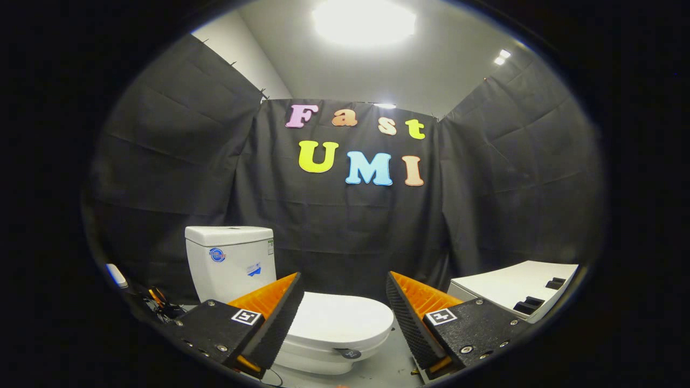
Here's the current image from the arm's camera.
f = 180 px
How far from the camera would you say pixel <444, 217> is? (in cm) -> 107.6 cm
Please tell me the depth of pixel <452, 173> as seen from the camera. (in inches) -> 45.9 in
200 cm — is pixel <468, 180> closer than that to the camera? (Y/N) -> Y
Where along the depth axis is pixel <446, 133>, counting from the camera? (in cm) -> 133.1 cm
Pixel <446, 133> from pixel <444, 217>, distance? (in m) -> 0.907 m
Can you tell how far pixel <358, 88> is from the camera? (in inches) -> 104.2 in
